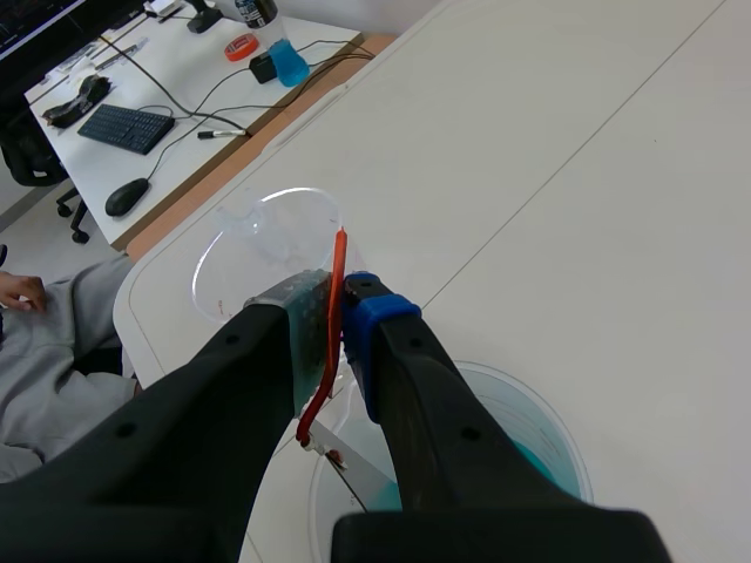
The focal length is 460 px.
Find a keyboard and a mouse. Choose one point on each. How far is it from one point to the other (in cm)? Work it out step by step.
Keyboard: pixel (132, 129), depth ≈ 114.6 cm
Mouse: pixel (126, 196), depth ≈ 94.3 cm
Offset across the image ≈ 23.0 cm
Depth offset = 114.6 − 94.3 = 20.3 cm
Distance = √(offset across the image² + depth offset²) = √(23.0² + 20.3²) = 30.7 cm
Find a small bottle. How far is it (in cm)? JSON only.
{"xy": [279, 43], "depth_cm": 94.6}
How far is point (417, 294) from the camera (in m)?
0.302
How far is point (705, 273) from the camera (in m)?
0.245
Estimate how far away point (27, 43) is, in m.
1.090
